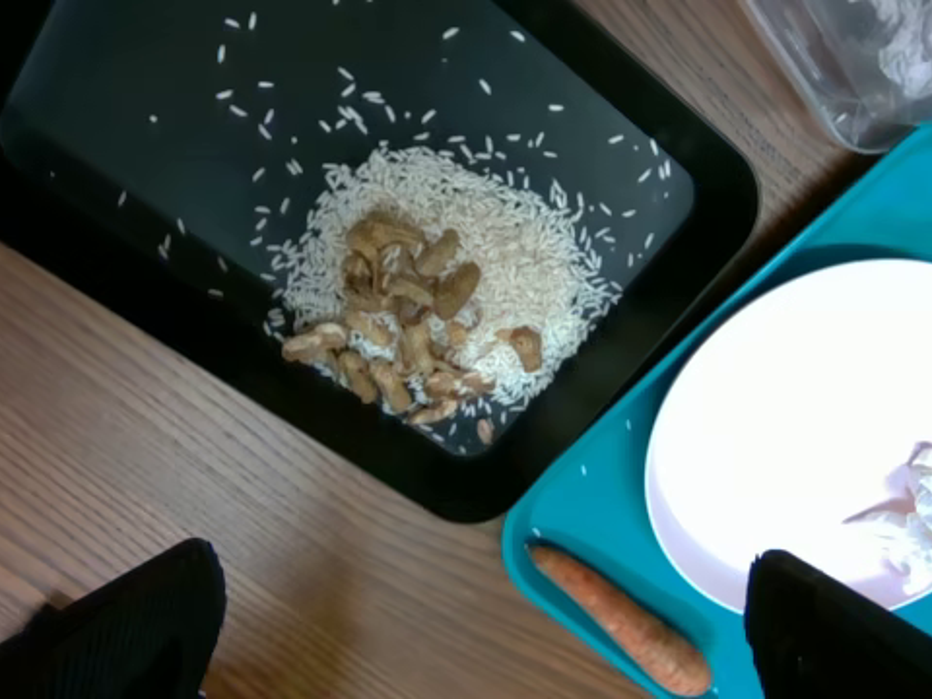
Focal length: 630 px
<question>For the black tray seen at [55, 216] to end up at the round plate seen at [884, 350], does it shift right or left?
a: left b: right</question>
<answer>b</answer>
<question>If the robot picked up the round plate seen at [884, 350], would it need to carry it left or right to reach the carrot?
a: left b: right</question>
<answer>a</answer>
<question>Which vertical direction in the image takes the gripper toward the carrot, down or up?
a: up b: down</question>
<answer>b</answer>
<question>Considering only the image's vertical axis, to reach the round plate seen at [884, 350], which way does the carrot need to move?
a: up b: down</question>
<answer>a</answer>
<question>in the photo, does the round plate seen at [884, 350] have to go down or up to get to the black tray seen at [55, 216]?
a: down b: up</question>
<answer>b</answer>
